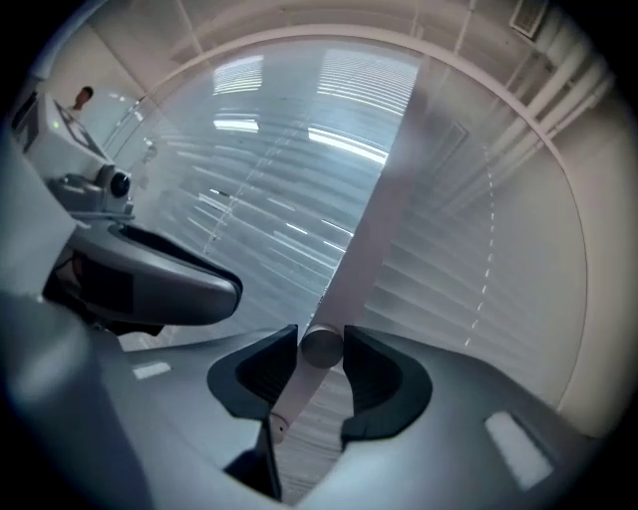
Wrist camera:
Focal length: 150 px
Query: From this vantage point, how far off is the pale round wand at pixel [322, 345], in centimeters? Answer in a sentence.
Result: The distance from the camera to the pale round wand at pixel [322, 345] is 9.6 centimeters.
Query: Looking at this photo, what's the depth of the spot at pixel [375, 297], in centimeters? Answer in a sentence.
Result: Seen from the camera, the spot at pixel [375, 297] lies at a depth of 13.7 centimeters.
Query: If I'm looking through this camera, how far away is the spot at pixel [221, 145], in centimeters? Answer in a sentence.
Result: The z-distance from the camera to the spot at pixel [221, 145] is 20.2 centimeters.
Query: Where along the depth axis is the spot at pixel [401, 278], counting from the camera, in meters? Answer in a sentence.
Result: The camera is separated from the spot at pixel [401, 278] by 0.140 meters.
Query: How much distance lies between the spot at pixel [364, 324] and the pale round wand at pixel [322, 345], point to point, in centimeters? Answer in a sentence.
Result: The distance of the spot at pixel [364, 324] from the pale round wand at pixel [322, 345] is about 5.5 centimeters.
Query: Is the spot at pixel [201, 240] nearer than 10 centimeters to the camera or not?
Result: no
